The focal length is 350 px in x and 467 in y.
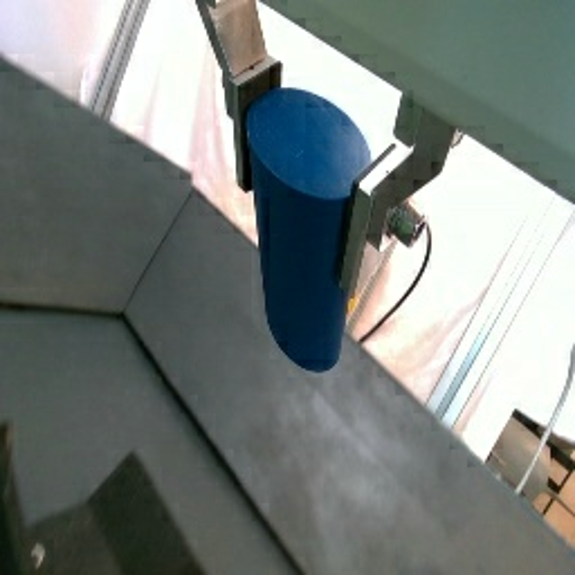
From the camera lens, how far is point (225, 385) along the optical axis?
0.425m

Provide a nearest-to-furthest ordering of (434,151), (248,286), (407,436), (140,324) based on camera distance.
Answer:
(434,151)
(407,436)
(140,324)
(248,286)

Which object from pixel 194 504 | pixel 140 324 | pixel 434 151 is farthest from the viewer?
pixel 140 324

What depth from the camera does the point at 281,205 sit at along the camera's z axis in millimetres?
119

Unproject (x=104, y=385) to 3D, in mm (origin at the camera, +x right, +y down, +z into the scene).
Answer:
(-186, 75, 369)

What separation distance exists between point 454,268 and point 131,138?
0.496m

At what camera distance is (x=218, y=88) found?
730 millimetres

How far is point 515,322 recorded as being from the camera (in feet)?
1.459

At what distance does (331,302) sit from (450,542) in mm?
307

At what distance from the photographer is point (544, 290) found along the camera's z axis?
0.437 meters

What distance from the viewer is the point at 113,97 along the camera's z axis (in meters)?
0.896

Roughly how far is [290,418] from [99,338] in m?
0.241

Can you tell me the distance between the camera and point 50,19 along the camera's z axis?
33.13 inches

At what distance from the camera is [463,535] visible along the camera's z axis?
0.347 metres

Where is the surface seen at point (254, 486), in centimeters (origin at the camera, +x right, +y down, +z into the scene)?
(-2.7, 15.4, 36.6)

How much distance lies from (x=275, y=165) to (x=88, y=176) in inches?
16.70

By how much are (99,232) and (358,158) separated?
0.428 metres

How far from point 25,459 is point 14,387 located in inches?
2.54

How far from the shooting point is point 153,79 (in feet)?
2.742

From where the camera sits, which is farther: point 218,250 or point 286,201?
point 218,250

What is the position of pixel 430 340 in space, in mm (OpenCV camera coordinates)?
(218, 55, 513)

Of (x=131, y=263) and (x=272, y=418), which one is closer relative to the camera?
(x=272, y=418)
